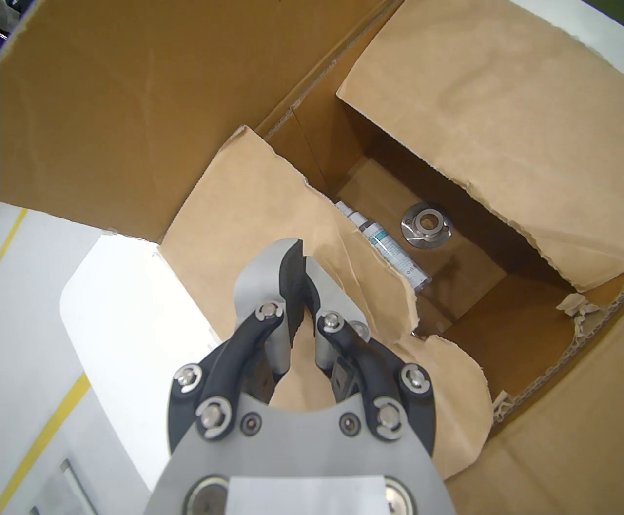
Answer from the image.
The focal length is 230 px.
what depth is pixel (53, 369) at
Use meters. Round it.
Estimated at 1.29 meters.
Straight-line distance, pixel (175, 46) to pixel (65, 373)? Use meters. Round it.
Looks like 1.92 meters.
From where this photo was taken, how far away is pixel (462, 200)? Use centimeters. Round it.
27 centimeters, roughly.
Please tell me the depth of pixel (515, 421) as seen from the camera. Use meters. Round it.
The camera is 0.11 meters from pixel (515, 421).
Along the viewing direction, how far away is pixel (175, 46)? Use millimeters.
106 millimeters or so.
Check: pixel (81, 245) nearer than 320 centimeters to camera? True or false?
true
